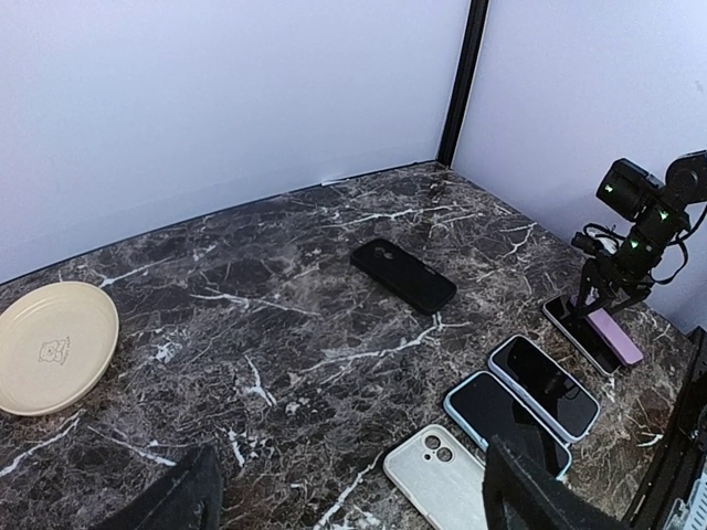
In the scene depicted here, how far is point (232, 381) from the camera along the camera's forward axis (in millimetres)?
374

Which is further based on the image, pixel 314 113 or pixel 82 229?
pixel 314 113

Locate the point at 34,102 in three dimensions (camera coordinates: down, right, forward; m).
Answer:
(-0.220, -0.414, 0.355)

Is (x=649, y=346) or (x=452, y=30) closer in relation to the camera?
(x=649, y=346)

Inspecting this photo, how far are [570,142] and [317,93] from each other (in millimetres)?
513

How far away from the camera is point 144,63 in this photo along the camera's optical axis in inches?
16.75

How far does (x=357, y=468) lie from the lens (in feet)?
1.035

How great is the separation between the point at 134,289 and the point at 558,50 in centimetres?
86.3

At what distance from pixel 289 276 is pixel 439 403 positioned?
0.834 ft

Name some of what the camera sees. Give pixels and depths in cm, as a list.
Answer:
- plate (50,345): 35.6 cm

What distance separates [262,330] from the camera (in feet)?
1.416

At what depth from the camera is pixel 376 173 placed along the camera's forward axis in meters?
0.783

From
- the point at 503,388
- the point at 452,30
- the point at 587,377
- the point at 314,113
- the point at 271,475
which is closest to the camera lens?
the point at 271,475

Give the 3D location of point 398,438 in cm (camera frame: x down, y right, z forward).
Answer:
(16.8, 5.3, 34.3)

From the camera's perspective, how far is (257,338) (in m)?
0.422

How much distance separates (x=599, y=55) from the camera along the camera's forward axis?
53.0 centimetres

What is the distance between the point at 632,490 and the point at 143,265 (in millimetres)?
691

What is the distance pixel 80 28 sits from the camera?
0.340 m
